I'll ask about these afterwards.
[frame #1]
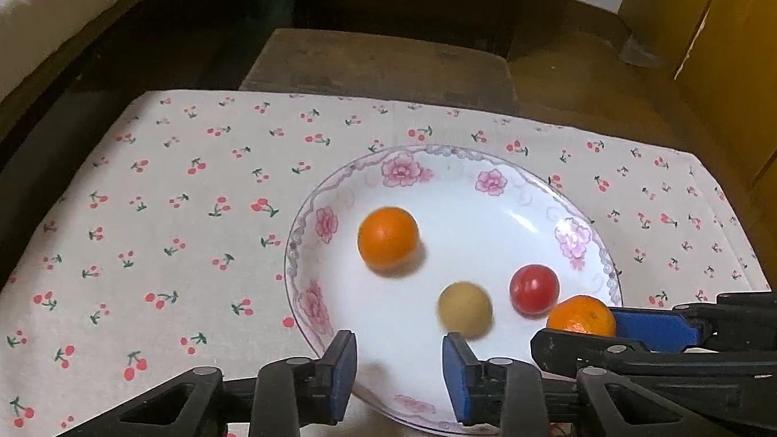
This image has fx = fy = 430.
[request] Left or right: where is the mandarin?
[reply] right
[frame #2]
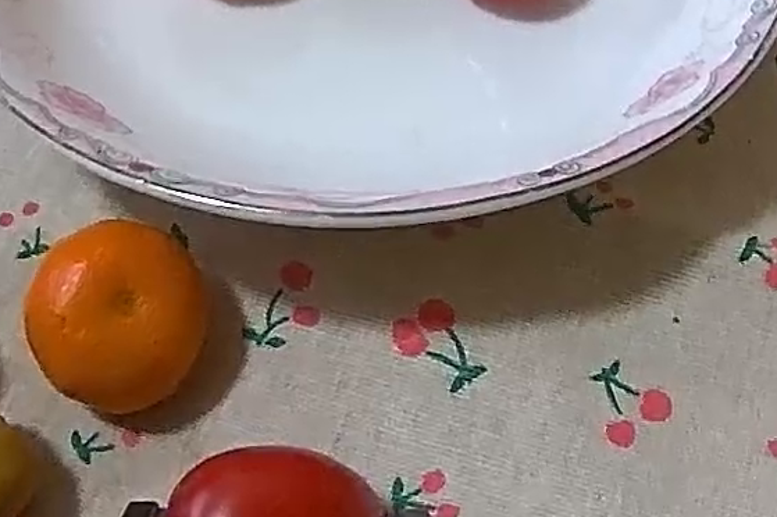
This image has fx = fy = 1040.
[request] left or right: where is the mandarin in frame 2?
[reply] left
